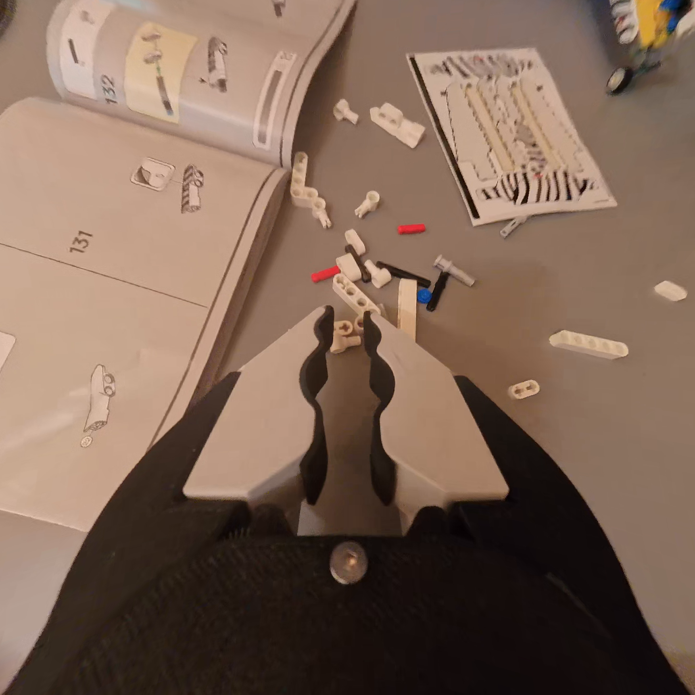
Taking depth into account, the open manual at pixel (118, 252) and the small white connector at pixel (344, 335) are 10.9 centimetres apart.
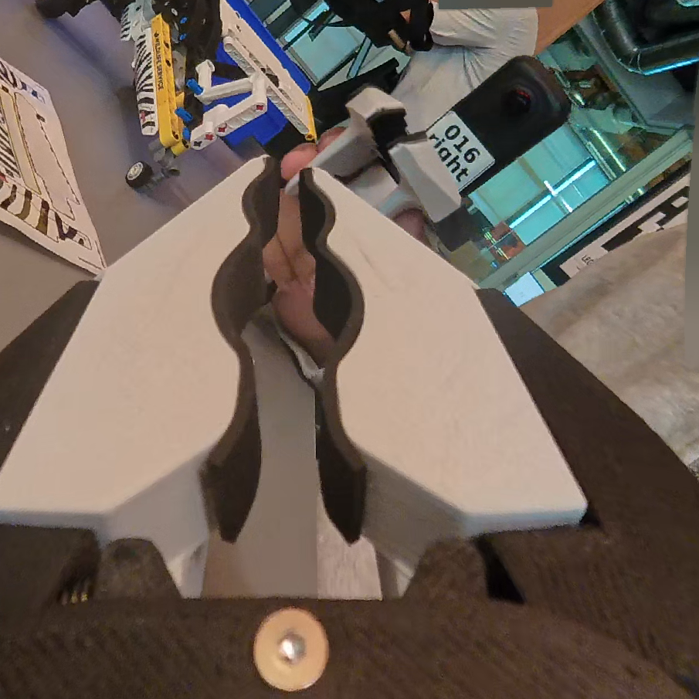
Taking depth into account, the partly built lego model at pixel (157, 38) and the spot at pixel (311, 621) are 36.0 centimetres apart.
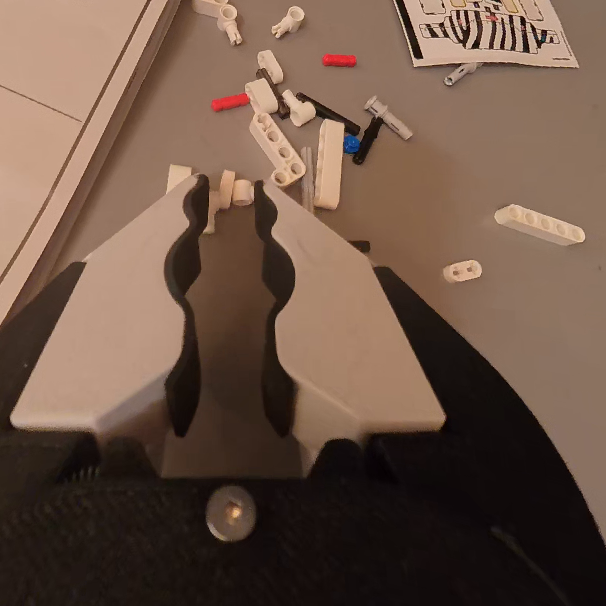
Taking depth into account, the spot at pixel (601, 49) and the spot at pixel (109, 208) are 28.0 centimetres apart.
